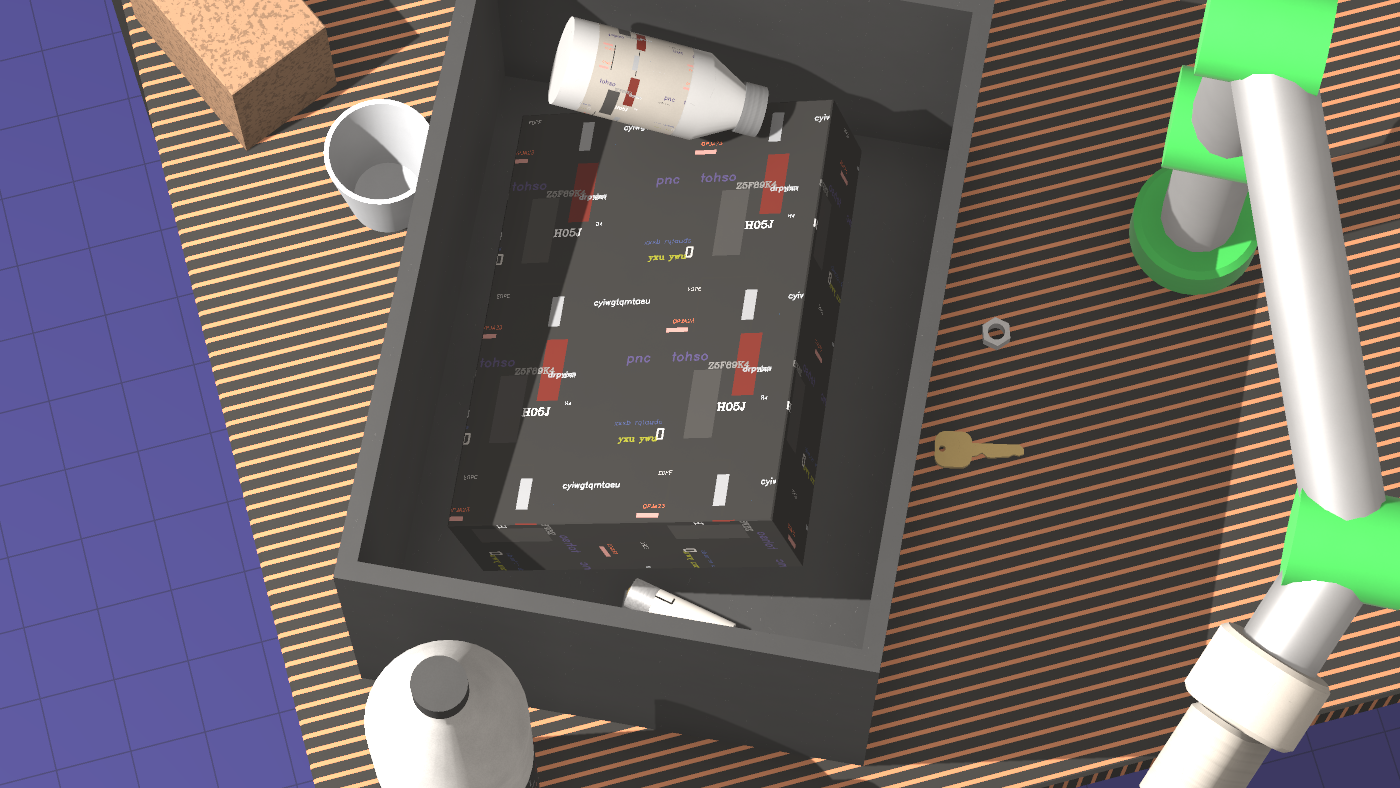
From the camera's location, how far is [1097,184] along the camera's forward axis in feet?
8.84

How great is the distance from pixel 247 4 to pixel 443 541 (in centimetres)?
34.1

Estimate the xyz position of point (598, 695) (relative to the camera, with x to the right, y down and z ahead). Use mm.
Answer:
(-58, 173, 2535)

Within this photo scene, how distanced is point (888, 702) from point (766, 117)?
0.35 meters

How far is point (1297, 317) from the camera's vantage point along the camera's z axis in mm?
2303

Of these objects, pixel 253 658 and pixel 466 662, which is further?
pixel 253 658

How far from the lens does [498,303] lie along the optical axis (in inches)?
101.24

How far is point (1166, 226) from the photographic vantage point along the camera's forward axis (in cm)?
264.0

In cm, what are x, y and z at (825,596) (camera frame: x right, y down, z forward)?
(7.4, 12.0, 261.2)

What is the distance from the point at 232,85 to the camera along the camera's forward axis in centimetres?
261.4

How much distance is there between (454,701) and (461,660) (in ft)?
0.18

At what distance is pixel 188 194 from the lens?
105.97 inches

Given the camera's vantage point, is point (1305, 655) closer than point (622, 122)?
Yes

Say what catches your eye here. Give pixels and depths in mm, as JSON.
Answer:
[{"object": "cup", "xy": [377, 161], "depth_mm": 2691}, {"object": "key", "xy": [966, 450], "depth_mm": 2639}]

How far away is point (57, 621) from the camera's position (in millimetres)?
3479

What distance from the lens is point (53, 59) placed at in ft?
11.90

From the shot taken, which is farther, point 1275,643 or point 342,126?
point 342,126

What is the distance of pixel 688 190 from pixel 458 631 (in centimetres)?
30.4
